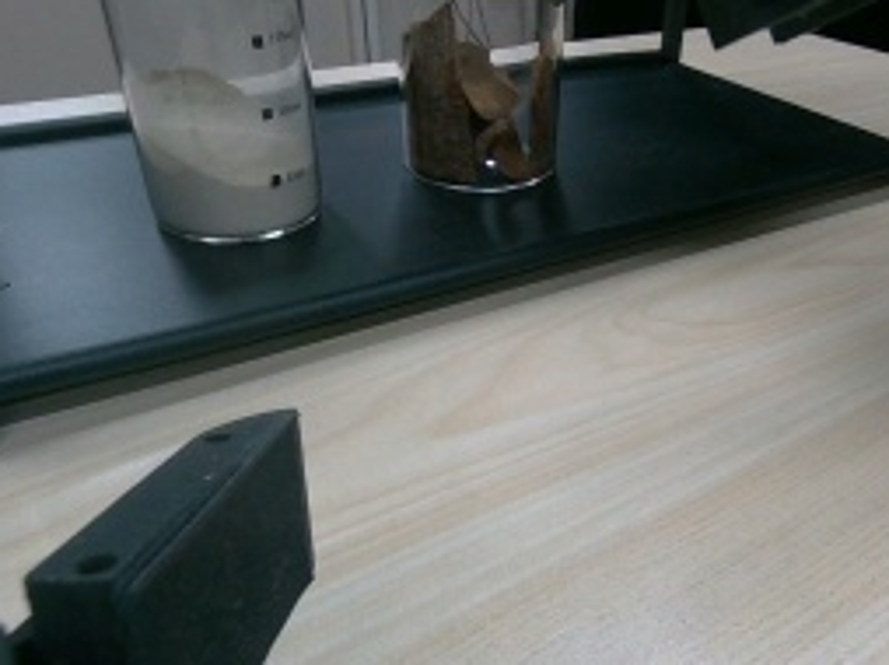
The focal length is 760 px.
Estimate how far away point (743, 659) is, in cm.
14.7
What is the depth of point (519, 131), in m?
0.29
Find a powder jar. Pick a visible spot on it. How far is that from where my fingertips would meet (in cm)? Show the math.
Where the fingertips would meet: pixel (623, 438), depth ≈ 11.4 cm
Powder jar: pixel (211, 103), depth ≈ 22.6 cm
Forward = object depth - fingertip depth = 22.6 - 11.4 = 11.2 cm
Right of the fingertips ≈ -11.4 cm
Down from the fingertips ≈ -9.3 cm
Straight-line distance = √(forward² + right² + down²) = √(11.2² + (-11.4)² + (-9.3)²) = 18.5 cm
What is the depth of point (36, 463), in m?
0.18
